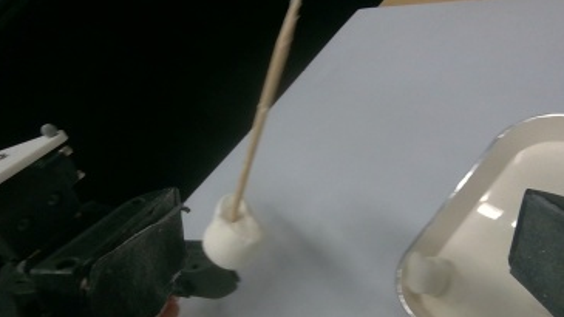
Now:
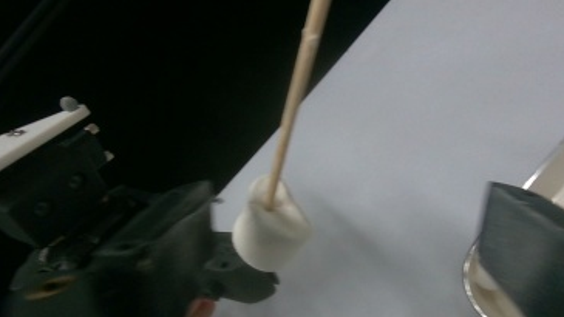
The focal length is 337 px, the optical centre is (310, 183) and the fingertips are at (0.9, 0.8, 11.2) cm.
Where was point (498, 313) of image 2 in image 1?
[424, 312]
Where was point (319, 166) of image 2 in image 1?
[279, 177]
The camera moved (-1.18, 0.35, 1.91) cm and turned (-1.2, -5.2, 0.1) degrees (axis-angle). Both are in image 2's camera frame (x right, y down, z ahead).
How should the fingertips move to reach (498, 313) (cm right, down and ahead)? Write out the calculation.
In image 1: (424, 312)
Lens distortion: small
Corrected for the turn = (424, 312) rotated by (1.2, 5.2, -0.1) degrees = (458, 308)
Disparity in x = 458 − 498 = -40 px
Pixels from centre = 458 − 310 = 148 px
Depth = (focal length × move right − pixels from centre × move ahead) / disparity = (337 × (-1.18) − 148 × 1.91) / (-40) = (-397.66 − 282.68) / (-40) = -680.34 / (-40) = 17.0 cm
Right of the camera = (x − centre x) × depth / focal length = (498 − 310) × 17.0 / 337 = 9.5 cm
Down from the camera = (y − centre y) × depth / focal length = (313 − 183) × 17.0 / 337 = 6.6 cm
Offset = (right, down, depth) − fingertips = (9.5, 6.6, 17.0) − (0.9, 0.8, 11.2) = (8.6, 5.8, 5.8) cm
Between the fingers? no
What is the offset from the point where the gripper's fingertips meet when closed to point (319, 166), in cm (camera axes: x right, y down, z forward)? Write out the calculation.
In image 1: (279, 177)
Lens distortion: small
Corrected for the turn = (279, 177) rotated by (1.2, 5.2, -0.1) degrees = (310, 170)
Disparity in x = 310 − 319 = -9 px, too small to triangulate
Depth ≈ 34.7 cm
Right of the camera = (x − centre x) × depth / focal length = (319 − 310) × 34.7 / 337 = 0.9 cm
Down from the camera = (y − centre y) × depth / focal length = (166 − 183) × 34.7 / 337 = -1.8 cm
Offset = (right, down, depth) − fingertips = (0.9, -1.8, 34.7) − (0.9, 0.8, 11.2) = (0.0, -2.6, 23.5) cm
Between the fingers? no
